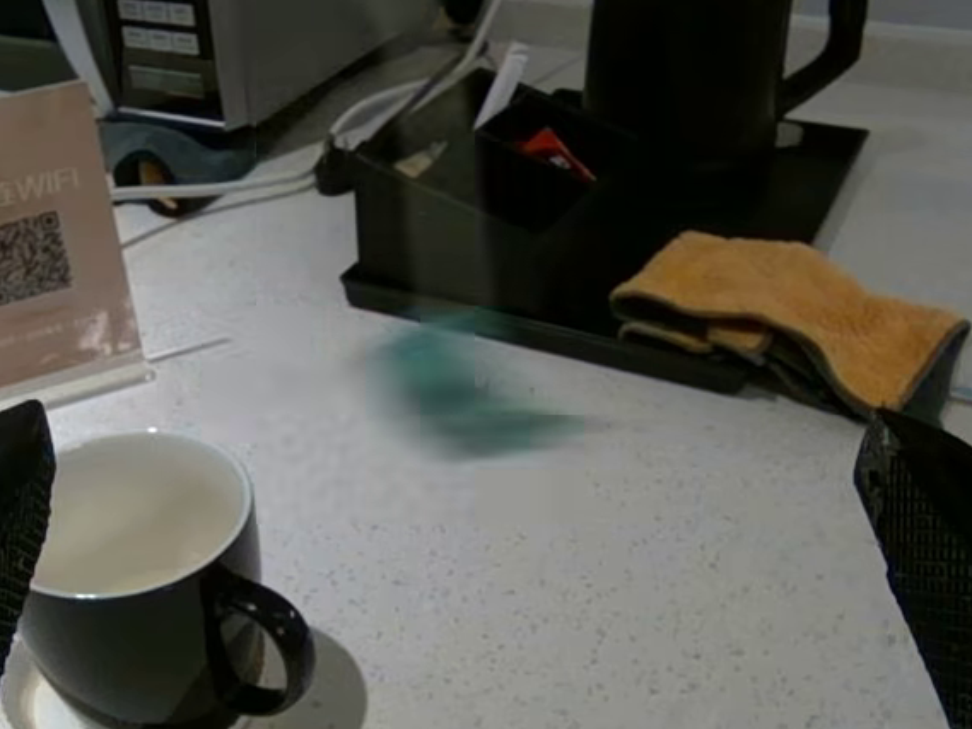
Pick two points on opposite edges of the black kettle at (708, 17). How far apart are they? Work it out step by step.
Real span ≈ 16.7 cm
Opposite edges: (591, 17), (865, 17)
Apparent span = 865 - 591 = 274 px
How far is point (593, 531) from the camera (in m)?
0.497
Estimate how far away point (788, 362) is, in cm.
55.1
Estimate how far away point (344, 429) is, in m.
0.565
